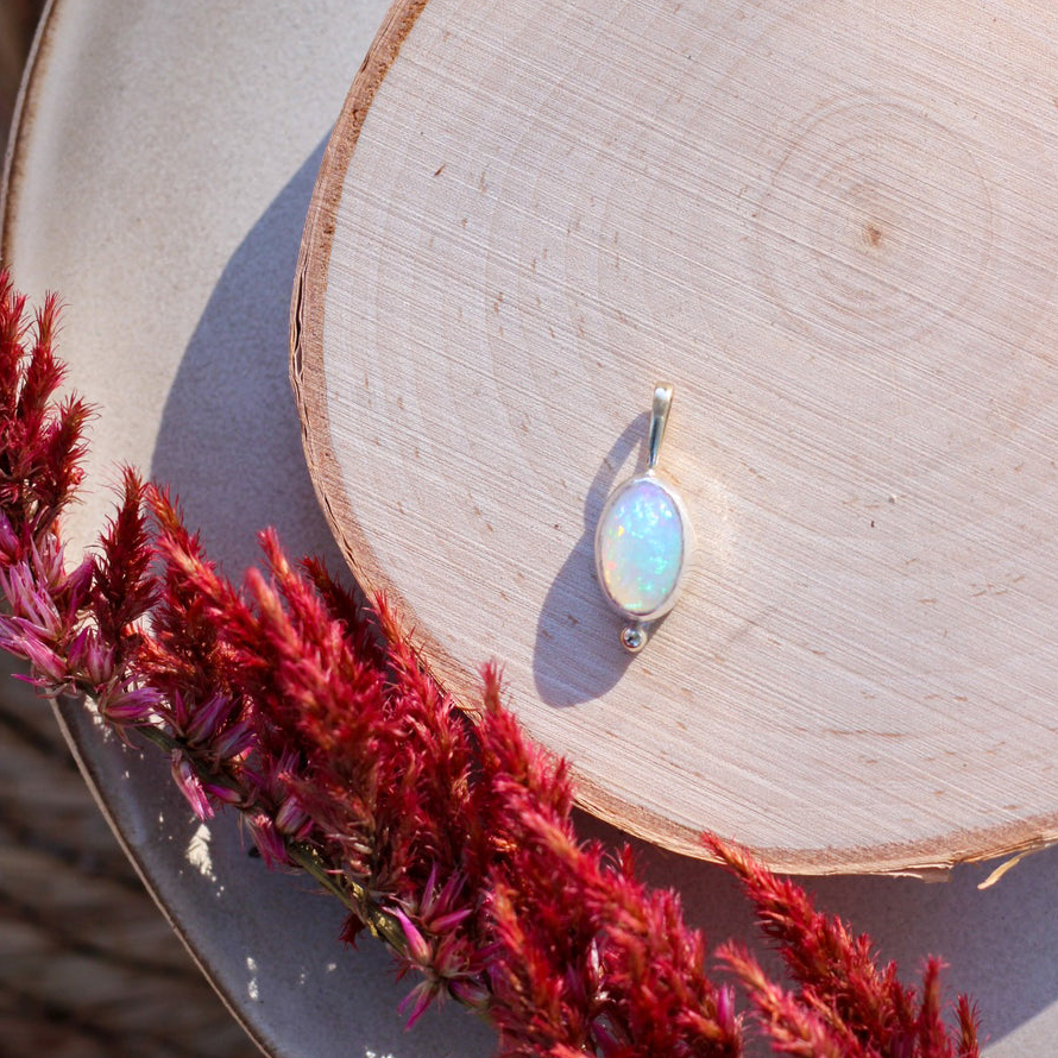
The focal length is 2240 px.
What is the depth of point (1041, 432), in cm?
20.0
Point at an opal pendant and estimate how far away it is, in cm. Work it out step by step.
Location: (643, 540)
Edge pixels: (633, 653), (661, 386)
Span in pixels = √((661 − 633)² + (653 − 386)²) = 268 px
Actual span ≈ 2.4 cm
Depth = focal length × actual span / span in pixels = 2240 × 2.4 / 268 = 20.1 cm
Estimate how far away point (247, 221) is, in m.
0.223
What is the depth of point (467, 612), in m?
0.204
